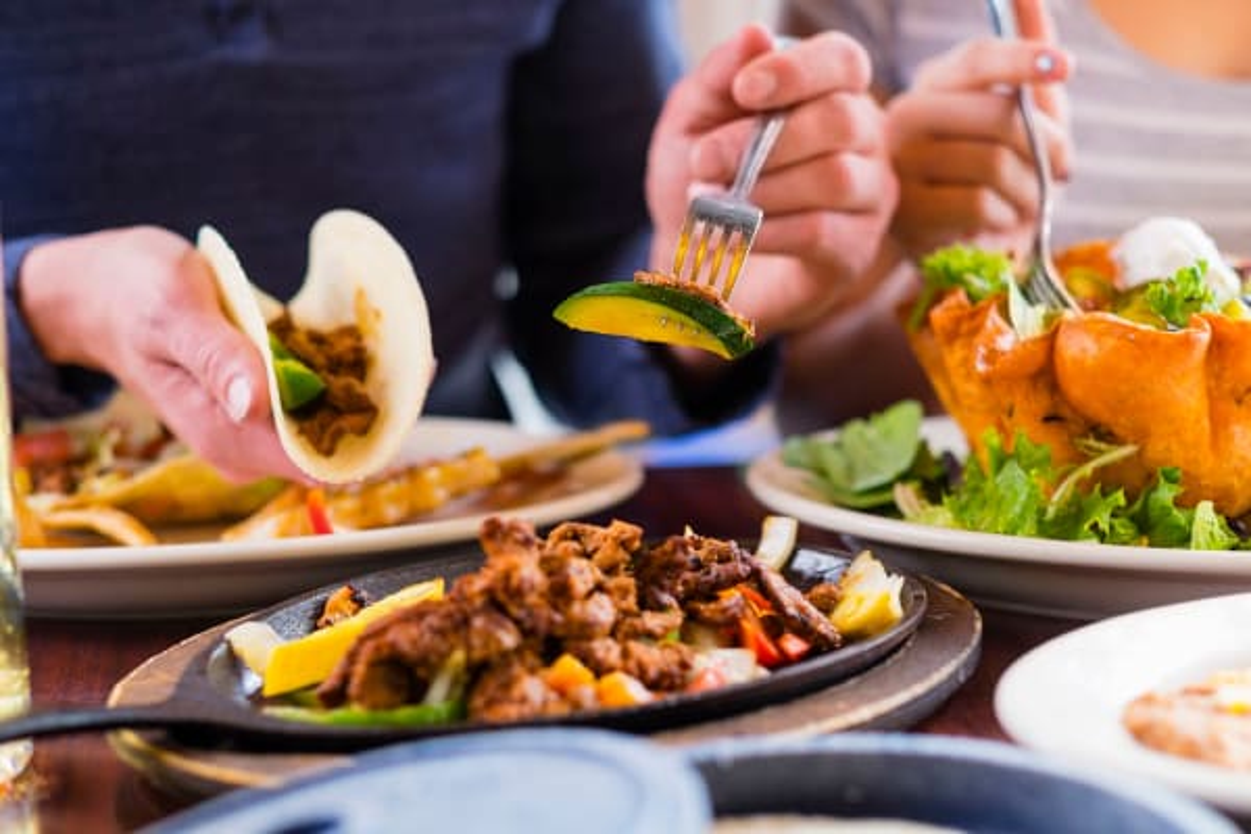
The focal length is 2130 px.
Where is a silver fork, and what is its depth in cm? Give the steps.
Pixel: (726, 219)
Opposite edges: (697, 282), (776, 113)
Apparent size = √((776 − 697)² + (282 − 113)²) = 187 px
Actual size ≈ 7.6 cm
Depth = focal length × actual size / apparent size = 2130 × 7.6 / 187 = 86.6 cm
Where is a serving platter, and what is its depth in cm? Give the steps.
Pixel: (653, 718)
Opposite edges: (109, 705), (972, 655)
Apparent size = √((972 − 109)² + (705 − 655)²) = 864 px
Actual size ≈ 27.0 cm
Depth = focal length × actual size / apparent size = 2130 × 27.0 / 864 = 66.6 cm
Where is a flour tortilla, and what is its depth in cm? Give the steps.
Pixel: (340, 301)
Opposite edges: (313, 224), (390, 461)
Apparent size = √((390 − 313)² + (461 − 224)²) = 249 px
Actual size ≈ 10.3 cm
Depth = focal length × actual size / apparent size = 2130 × 10.3 / 249 = 88.1 cm
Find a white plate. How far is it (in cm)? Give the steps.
Pixel: (299, 555)
Opposite edges: (28, 609), (636, 463)
Apparent size = √((636 − 28)² + (609 − 463)²) = 625 px
Actual size ≈ 25.0 cm
Depth = focal length × actual size / apparent size = 2130 × 25.0 / 625 = 85.2 cm
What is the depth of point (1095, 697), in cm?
64.6
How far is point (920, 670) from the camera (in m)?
0.68
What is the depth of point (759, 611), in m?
0.73
